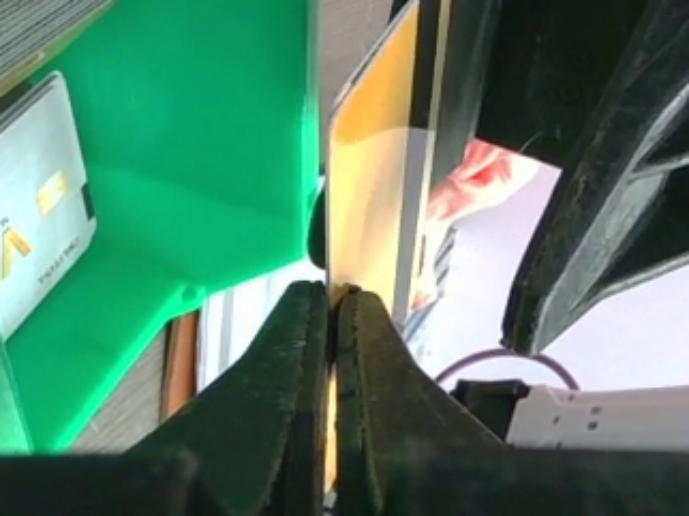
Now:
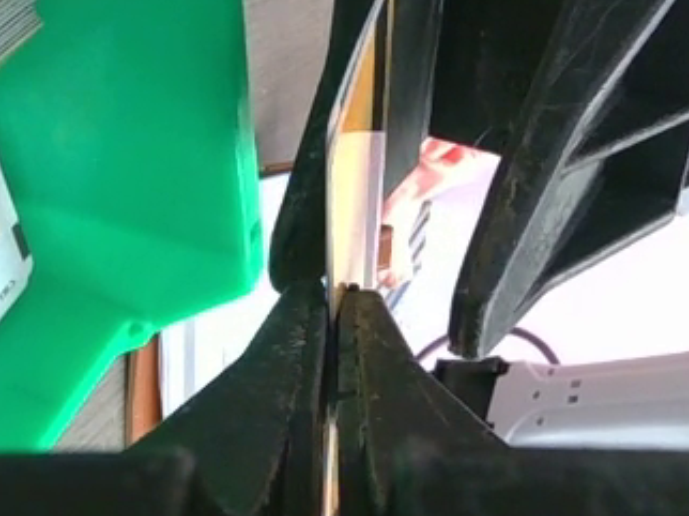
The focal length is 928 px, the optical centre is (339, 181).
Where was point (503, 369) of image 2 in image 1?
[524, 392]
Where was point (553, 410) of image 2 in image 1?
[572, 435]
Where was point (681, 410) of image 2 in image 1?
out of view
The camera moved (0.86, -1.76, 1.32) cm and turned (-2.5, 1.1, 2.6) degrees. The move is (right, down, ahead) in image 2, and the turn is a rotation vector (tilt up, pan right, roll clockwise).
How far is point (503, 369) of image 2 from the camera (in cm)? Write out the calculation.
Same point in image 1: (524, 392)
Lens distortion: small
With the camera's turn undone = (524, 392) rotated by (2.5, -1.1, -2.6) degrees = (512, 341)
Shift in y = 341 - 369 = -28 px
Pixels from centre = 341 - 181 = 160 px
Depth = (focal length × move down - pixels from centre × move ahead) / shift = (928 × (-1.76) - 160 × 1.32) / (-28) = (-1633.28 - 211.2) / (-28) = -1844.48 / (-28) = 65.9 cm
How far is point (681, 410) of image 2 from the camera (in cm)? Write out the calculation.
Same point in image 1: out of view, so can't triangulate
Depth ≈ 51.7 cm
